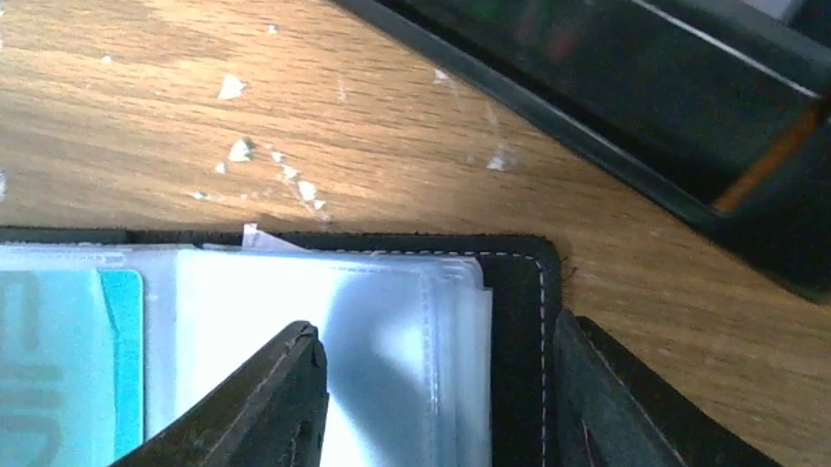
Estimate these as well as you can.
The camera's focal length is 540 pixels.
Q1. distance from fingertips to the teal credit card? Tell me briefly.
A1. The gap between the jaw tips and the teal credit card is about 3.4 inches.

